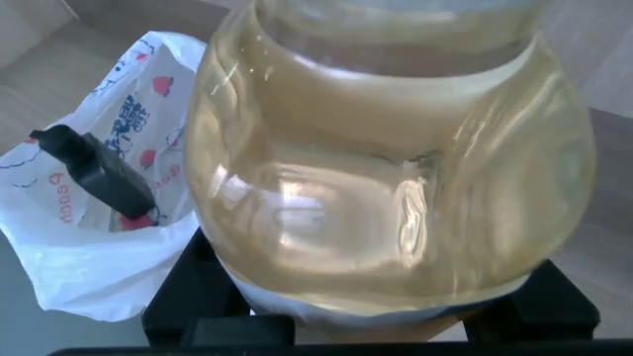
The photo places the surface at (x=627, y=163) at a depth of 37 centimetres.
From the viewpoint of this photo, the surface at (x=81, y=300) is 32 centimetres away.
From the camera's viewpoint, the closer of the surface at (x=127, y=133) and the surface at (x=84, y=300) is the surface at (x=84, y=300).
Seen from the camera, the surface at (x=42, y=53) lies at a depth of 64 centimetres.
